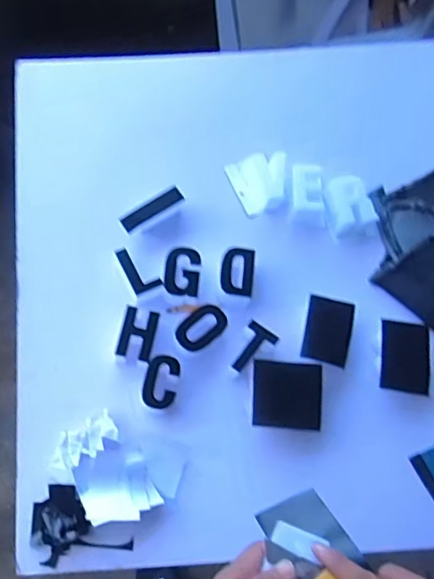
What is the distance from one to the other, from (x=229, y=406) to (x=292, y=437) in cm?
10.4

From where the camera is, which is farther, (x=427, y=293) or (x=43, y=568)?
(x=427, y=293)

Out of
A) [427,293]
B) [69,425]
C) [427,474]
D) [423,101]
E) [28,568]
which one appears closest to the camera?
[28,568]

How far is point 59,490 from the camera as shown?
656 millimetres

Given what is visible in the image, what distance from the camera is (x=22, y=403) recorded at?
2.358 ft

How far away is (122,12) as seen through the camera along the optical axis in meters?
1.820

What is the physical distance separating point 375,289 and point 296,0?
54.24 inches

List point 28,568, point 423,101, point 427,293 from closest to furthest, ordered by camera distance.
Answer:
point 28,568
point 427,293
point 423,101

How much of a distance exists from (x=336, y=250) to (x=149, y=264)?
0.313 m

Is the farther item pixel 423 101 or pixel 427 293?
pixel 423 101

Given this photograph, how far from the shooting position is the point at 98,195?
2.868 ft

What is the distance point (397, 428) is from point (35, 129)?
785mm

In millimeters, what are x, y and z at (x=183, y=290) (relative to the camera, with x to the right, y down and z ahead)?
(-58, 7, 807)

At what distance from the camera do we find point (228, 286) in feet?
2.698

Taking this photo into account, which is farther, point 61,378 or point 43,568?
point 61,378

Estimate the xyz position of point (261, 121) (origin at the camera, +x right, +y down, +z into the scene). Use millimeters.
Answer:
(74, -325, 1126)

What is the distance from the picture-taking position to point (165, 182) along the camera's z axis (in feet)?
3.066

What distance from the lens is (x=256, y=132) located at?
1.111m

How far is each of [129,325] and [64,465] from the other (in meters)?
0.228

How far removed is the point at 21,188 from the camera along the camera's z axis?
85.6cm

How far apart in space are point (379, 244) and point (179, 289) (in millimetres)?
353

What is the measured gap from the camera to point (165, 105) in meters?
1.088

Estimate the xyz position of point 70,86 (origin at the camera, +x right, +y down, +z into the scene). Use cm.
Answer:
(-29.0, -38.2, 101.2)
